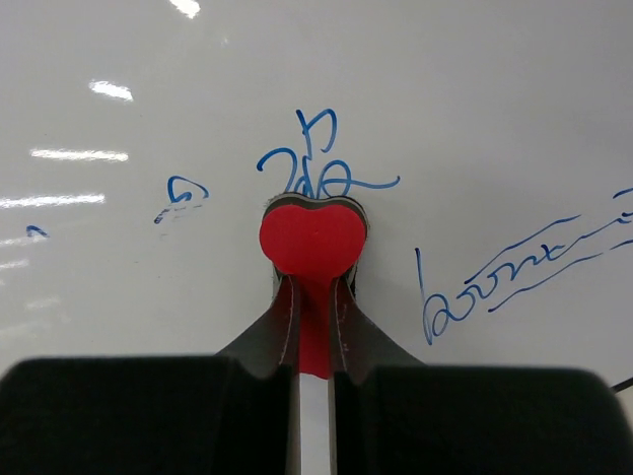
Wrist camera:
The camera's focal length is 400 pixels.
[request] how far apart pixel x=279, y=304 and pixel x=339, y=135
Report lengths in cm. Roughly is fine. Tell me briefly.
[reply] Straight-line distance, pixel x=279, y=304 to pixel x=339, y=135: 7 cm.
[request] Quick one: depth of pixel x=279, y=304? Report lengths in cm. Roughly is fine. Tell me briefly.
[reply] From the viewpoint of this photo, pixel x=279, y=304 is 11 cm away.
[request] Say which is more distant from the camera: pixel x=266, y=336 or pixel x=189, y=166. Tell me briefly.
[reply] When pixel x=266, y=336 and pixel x=189, y=166 are compared by camera distance, the farther is pixel x=189, y=166.
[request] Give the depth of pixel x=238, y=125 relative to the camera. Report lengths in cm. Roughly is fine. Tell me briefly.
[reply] Pixel x=238, y=125 appears at a camera distance of 14 cm.
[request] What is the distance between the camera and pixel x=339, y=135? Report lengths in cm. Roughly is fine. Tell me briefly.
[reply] From the viewpoint of this photo, pixel x=339, y=135 is 15 cm away.
